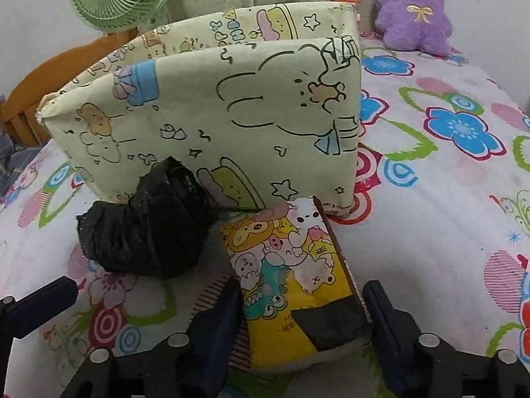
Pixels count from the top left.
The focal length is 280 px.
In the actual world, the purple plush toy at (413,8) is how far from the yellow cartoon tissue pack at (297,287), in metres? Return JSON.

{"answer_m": 0.469}

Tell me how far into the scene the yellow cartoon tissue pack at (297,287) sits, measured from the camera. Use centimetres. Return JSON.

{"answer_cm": 10.5}

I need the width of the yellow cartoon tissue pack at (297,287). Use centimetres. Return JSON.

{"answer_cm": 4.4}

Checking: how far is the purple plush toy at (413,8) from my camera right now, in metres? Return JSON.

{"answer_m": 0.330}

